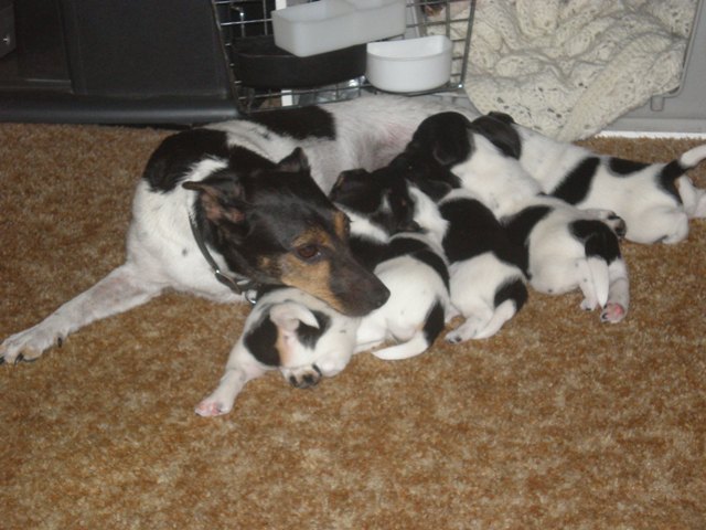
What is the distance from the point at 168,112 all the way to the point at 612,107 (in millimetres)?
1927

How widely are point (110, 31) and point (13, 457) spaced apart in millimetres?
2132

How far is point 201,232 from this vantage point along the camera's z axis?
2.82m

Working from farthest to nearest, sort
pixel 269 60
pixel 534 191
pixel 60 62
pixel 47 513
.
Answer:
pixel 60 62 → pixel 269 60 → pixel 534 191 → pixel 47 513

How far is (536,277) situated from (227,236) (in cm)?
100

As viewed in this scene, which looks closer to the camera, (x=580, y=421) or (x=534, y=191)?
(x=580, y=421)

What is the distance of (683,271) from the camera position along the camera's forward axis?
3.19m

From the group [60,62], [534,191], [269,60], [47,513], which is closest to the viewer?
[47,513]

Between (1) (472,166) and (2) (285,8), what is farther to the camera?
(2) (285,8)

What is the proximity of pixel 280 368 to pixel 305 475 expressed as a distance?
0.34m

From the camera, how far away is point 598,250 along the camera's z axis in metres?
2.85

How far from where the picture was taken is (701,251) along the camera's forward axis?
327cm

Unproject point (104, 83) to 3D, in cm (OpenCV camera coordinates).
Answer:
(-113, -82, 414)

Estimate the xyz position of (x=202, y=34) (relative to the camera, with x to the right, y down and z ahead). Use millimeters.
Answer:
(-662, -1011, 4004)

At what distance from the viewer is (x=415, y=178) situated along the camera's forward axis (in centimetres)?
317

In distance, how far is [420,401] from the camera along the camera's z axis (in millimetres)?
2719

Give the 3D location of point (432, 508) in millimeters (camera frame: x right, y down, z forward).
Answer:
(209, 637, 2385)

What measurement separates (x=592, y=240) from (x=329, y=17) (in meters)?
1.57

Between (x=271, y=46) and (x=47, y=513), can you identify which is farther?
(x=271, y=46)

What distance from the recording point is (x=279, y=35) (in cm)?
375

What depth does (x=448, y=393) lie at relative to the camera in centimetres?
274

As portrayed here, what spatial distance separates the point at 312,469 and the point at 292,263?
611 mm

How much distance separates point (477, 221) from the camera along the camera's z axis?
295 cm
